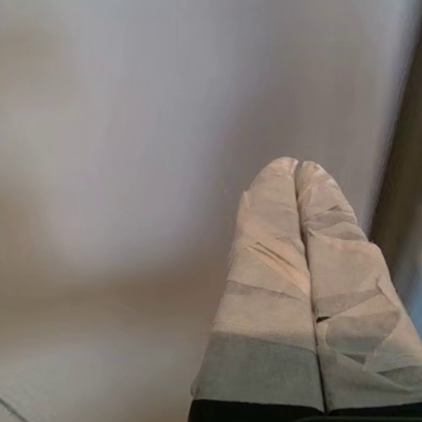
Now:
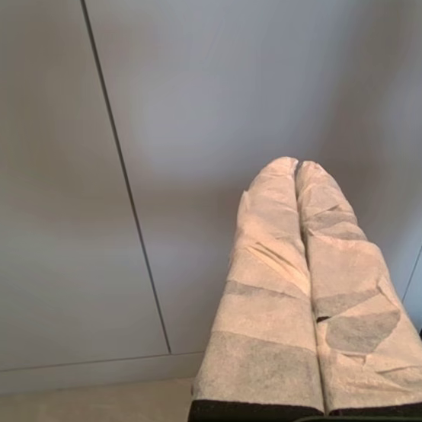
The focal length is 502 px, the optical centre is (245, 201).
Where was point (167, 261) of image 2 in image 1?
[56, 418]
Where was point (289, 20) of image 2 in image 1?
[100, 206]
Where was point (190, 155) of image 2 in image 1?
[39, 339]
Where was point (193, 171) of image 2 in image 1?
[48, 349]
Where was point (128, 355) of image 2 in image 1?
out of view
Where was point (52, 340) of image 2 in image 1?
out of view
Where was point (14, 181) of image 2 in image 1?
out of view
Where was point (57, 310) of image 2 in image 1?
out of view
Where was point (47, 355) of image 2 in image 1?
out of view
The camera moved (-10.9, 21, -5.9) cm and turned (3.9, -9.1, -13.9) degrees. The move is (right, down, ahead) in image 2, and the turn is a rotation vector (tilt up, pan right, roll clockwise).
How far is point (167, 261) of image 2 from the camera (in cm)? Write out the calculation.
In image 1: (56, 418)
Lens distortion: small
Corrected for the turn = (56, 418) rotated by (-3.9, 9.1, 13.9) degrees = (89, 405)
Shift in y = 405 - 261 = 144 px
Pixels from centre = 405 - 201 = 204 px
Depth = (focal length * move down - pixels from centre * move ahead) / shift = (502 * 21 - 204 * (-5.9)) / 144 = (10542 - (-1203.6)) / 144 = 11745.6 / 144 = 81.6 cm
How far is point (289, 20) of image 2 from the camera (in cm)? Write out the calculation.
In image 1: (100, 206)
Lens distortion: small
Corrected for the turn = (100, 206) rotated by (-3.9, 9.1, 13.9) degrees = (181, 215)
Shift in y = 215 - 20 = 195 px
Pixels from centre = 215 - 201 = 14 px
Depth = (focal length * move down - pixels from centre * move ahead) / shift = (502 * 21 - 14 * (-5.9)) / 195 = (10542 - (-82.6)) / 195 = 10624.6 / 195 = 54.5 cm
